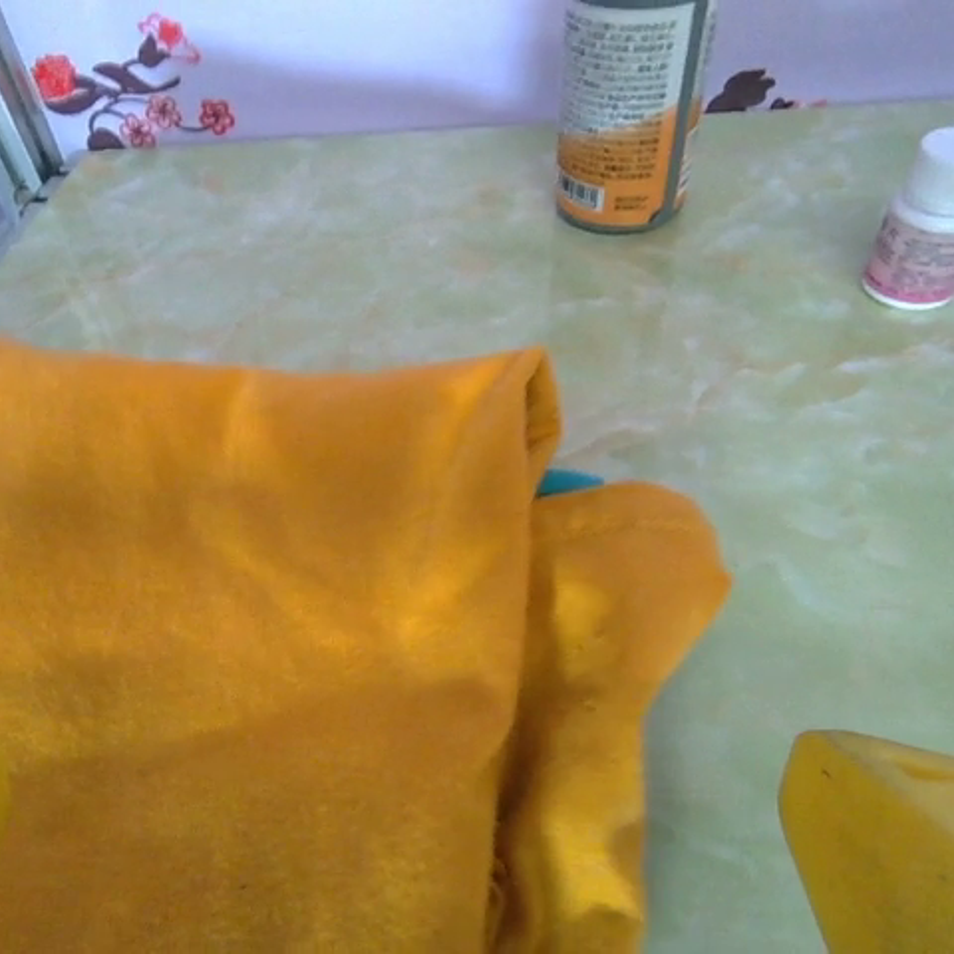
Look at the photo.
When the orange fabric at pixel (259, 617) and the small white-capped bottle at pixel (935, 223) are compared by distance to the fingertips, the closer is the orange fabric.
